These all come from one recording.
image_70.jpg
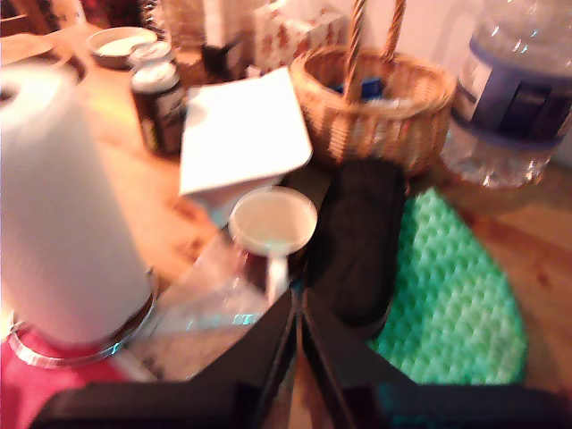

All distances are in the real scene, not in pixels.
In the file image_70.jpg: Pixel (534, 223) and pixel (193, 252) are 431 mm apart.
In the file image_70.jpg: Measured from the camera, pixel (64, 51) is 720 mm away.
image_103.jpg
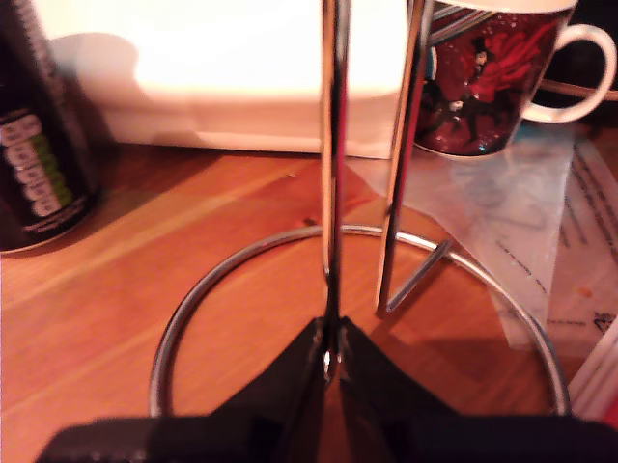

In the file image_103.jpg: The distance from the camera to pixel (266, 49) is 197 mm.
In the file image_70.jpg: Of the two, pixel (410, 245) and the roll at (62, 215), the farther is pixel (410, 245).
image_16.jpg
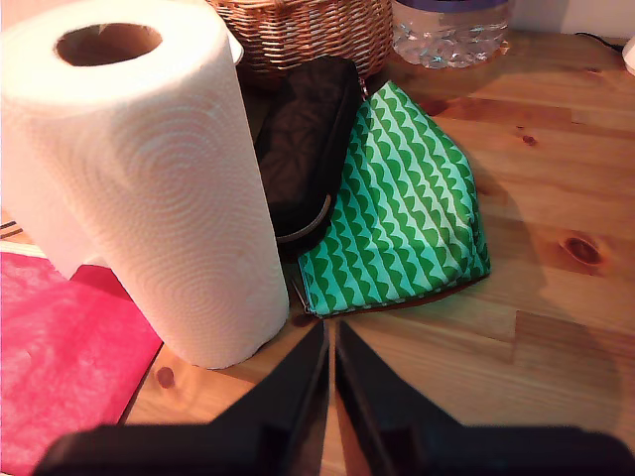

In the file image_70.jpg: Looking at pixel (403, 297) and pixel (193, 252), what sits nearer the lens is pixel (403, 297).
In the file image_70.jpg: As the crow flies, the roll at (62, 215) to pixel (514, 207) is 527 mm.
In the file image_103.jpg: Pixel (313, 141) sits 230 mm from the camera.
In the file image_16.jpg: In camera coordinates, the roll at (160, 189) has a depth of 193 mm.
